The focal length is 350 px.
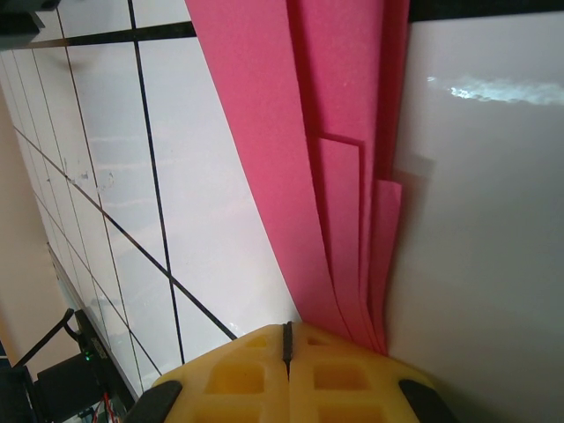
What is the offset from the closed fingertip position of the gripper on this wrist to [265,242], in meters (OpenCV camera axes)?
(-0.006, -0.027, 0.001)

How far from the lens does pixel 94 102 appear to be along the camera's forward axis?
0.576 feet

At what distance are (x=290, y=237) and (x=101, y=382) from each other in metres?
0.423

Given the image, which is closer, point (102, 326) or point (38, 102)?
point (38, 102)

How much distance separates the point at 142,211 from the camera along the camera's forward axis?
16.6cm

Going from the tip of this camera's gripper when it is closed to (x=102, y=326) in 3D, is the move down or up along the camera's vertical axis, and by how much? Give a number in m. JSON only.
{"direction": "down", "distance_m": 0.088}

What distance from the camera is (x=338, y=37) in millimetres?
54

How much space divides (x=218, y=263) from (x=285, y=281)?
0.040 m

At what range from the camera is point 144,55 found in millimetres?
119

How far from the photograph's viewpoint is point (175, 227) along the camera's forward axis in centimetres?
14.0

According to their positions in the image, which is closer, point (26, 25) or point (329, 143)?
point (329, 143)

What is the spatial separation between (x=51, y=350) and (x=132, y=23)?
0.757 metres

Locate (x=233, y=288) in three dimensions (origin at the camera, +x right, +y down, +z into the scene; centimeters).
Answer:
(-1.6, 2.4, 11.6)

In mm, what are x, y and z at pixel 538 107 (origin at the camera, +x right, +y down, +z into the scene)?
(31, -13, 42)

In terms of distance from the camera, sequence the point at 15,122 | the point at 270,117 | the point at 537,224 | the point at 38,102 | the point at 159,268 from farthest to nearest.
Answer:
the point at 15,122
the point at 38,102
the point at 159,268
the point at 270,117
the point at 537,224

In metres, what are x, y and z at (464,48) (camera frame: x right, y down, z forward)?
(0.024, -0.022, 0.046)

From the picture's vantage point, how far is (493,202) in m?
0.049

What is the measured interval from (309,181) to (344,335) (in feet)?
0.118

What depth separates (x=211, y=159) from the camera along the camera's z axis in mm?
104

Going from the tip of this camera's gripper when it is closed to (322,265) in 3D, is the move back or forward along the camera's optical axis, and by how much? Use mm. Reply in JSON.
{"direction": "back", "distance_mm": 19}

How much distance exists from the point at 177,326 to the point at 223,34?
0.470 feet

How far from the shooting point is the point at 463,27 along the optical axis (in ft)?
0.149

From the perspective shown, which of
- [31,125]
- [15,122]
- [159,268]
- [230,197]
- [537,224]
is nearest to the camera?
[537,224]

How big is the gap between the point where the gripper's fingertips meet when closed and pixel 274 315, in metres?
0.011

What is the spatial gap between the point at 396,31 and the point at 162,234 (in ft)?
0.425

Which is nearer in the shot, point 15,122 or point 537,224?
point 537,224

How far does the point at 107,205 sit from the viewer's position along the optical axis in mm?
214
